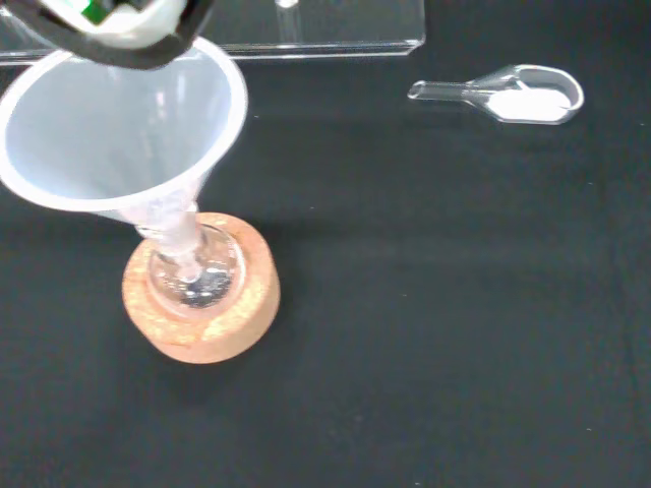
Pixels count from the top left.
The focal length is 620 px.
[INFO] measured depth of pixel [517, 71]: 0.42 m
[INFO] pixel [474, 366] depth from viewpoint: 0.33 m
[INFO] pixel [146, 445]–pixel [0, 196] distance: 0.20 m
